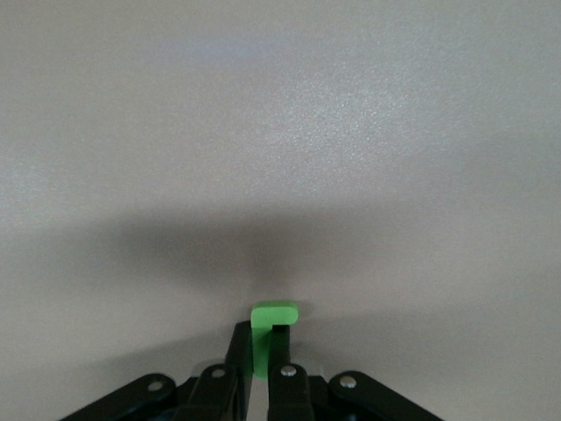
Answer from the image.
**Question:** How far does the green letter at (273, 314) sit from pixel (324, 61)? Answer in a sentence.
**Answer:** The distance of pixel (324, 61) from the green letter at (273, 314) is about 4.1 inches.

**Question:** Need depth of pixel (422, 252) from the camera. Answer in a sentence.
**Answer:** The depth at pixel (422, 252) is 5.9 inches.

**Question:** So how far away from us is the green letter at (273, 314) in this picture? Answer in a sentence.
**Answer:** Looking through the camera, the green letter at (273, 314) is about 5.9 inches away.

